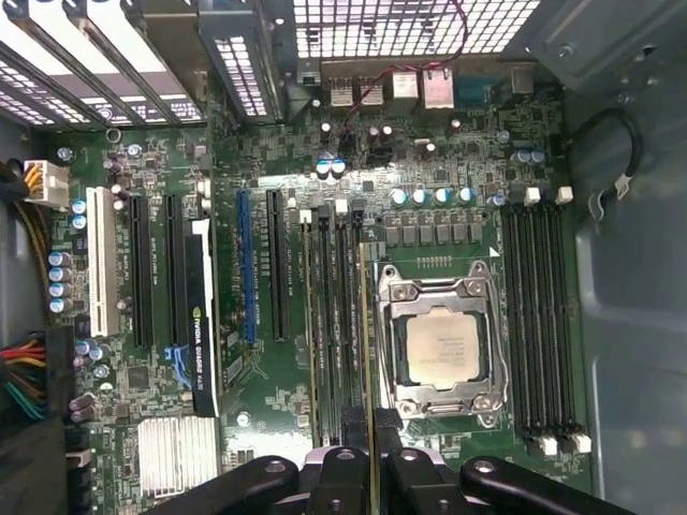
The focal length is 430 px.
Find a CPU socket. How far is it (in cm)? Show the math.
Pixel: (442, 364)
Edge pixels: (439, 278), (444, 415)
Size in pixels = √((444 − 439)² + (415 − 278)²) = 137 px
Real size ≈ 8.3 cm
Depth = focal length × real size ÷ size in pixels = 430 × 8.3 ÷ 137 = 26.1 cm
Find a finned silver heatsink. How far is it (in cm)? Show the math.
Pixel: (177, 445)
Edge pixels: (138, 459), (218, 455)
Size in pixels = √((218 − 138)² + (459 − 455)²) = 80 px
Real size ≈ 4.5 cm
Depth = focal length × real size ÷ size in pixels = 430 × 4.5 ÷ 80 = 24.2 cm
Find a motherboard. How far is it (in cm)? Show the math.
Pixel: (277, 281)
Edge pixels: (69, 324), (575, 287)
Size in pixels = √((575 − 69)² + (324 − 287)²) = 507 px
Real size ≈ 30.9 cm
Depth = focal length × real size ÷ size in pixels = 430 × 30.9 ÷ 507 = 26.2 cm
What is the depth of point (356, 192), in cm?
26.3
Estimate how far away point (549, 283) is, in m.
0.26
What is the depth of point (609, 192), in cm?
23.9
